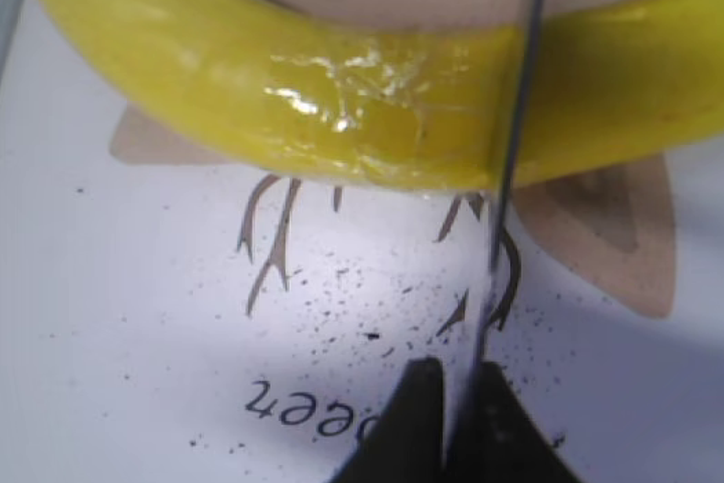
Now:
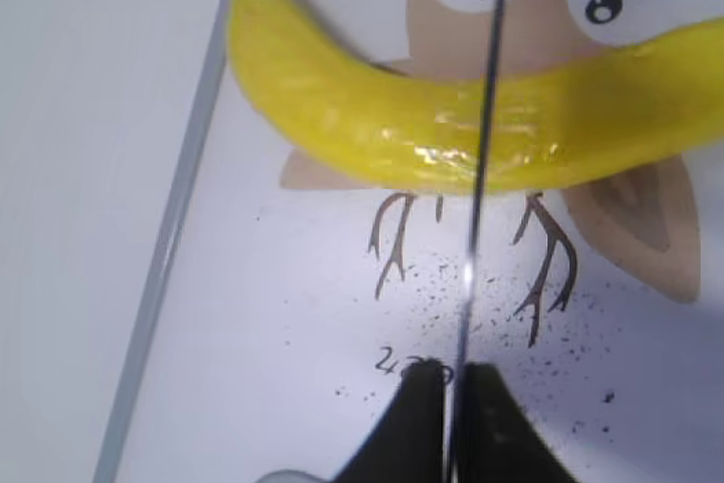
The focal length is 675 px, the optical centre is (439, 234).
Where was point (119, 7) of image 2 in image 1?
out of view
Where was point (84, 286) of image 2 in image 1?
out of view
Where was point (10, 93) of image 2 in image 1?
out of view
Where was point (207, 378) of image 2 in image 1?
out of view
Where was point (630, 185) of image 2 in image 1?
hidden
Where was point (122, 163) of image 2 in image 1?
out of view
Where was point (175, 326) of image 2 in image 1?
out of view
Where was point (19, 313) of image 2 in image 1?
out of view
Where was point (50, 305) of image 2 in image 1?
out of view
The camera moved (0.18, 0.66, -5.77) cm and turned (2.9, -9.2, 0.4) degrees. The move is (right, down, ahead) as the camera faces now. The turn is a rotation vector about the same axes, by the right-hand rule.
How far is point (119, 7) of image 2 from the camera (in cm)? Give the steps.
In image 1: out of view, so can't triangulate
Estimated depth: about 24.9 cm
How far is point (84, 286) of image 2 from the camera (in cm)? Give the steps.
In image 1: out of view, so can't triangulate
Estimated depth: about 25.2 cm
